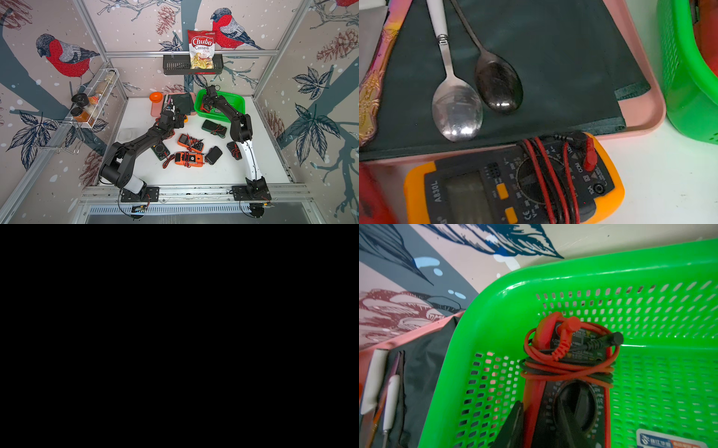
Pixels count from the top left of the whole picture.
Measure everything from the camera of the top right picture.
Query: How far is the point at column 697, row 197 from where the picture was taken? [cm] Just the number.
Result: 26.6
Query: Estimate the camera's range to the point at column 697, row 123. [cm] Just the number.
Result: 26.6
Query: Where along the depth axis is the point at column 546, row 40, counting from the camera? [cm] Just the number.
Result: 32.0
